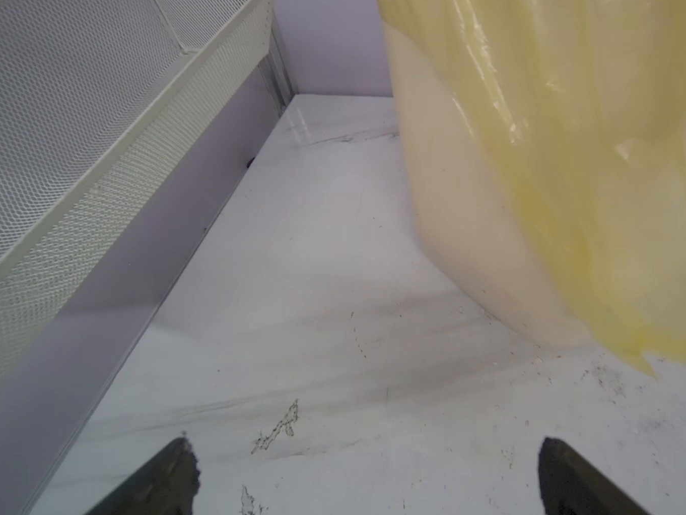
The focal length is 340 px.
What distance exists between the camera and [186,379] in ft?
1.054

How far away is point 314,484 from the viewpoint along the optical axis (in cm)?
24.7

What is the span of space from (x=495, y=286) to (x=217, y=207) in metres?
0.365

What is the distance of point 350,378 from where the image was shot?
0.282 m

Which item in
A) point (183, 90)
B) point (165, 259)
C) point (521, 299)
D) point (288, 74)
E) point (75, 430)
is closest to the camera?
point (521, 299)

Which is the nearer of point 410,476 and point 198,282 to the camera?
point 410,476

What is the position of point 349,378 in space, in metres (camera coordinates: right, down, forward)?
(0.006, 0.094, 0.282)

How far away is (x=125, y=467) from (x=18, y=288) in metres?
0.178

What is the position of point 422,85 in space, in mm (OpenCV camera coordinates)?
(38, -76, 161)

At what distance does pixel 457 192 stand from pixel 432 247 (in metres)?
0.096

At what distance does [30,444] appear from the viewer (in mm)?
323

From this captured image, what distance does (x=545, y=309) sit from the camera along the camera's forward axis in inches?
8.16

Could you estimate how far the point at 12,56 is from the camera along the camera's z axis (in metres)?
0.244

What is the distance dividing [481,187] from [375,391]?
171mm

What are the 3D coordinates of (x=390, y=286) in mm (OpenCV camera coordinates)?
(46, 26, 320)

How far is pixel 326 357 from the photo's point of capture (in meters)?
0.298

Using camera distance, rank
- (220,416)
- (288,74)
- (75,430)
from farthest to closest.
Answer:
(288,74) → (75,430) → (220,416)

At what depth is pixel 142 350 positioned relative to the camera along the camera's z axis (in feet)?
1.153

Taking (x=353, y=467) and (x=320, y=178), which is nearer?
(x=353, y=467)

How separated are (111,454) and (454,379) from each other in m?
0.291

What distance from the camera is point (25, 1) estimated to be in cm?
25.1

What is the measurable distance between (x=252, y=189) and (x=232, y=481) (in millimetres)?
302
